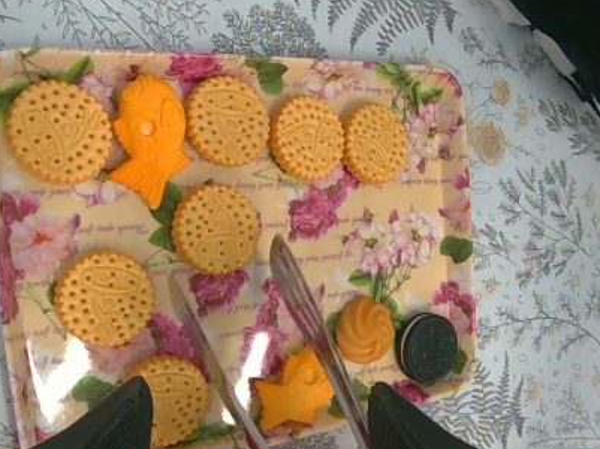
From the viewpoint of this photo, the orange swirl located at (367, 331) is 39.3cm away.
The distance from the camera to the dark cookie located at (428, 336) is 42.1cm.
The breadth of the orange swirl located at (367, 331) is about 3.7cm.
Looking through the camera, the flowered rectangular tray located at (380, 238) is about 40.9cm away.
